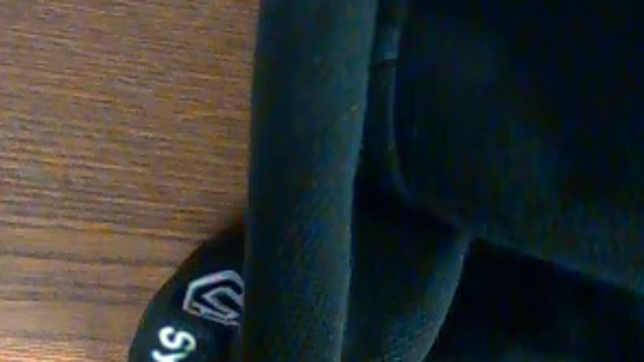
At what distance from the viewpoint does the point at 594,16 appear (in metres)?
0.180

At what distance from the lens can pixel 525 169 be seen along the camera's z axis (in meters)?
0.176

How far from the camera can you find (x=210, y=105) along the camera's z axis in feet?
0.599

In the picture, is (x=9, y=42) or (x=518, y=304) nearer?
(x=9, y=42)

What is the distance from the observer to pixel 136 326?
179mm

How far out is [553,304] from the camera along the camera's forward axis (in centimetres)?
19.2

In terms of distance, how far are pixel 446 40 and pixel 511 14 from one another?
0.053 ft

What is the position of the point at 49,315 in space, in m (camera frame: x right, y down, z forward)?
(-0.070, 0.035, 0.173)

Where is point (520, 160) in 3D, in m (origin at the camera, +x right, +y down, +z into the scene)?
(0.046, -0.004, 0.176)

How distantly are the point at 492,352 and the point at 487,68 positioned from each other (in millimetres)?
69

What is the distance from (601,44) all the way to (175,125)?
10.3 centimetres

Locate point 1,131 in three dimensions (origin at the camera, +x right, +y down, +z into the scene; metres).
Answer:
(-0.080, -0.013, 0.169)

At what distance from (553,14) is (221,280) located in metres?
0.100

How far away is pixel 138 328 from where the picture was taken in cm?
17.7

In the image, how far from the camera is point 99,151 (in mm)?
175

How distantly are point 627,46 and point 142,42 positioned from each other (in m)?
0.116

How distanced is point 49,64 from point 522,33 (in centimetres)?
11.4

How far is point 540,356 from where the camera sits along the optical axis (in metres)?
0.185

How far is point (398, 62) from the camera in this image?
0.174 m
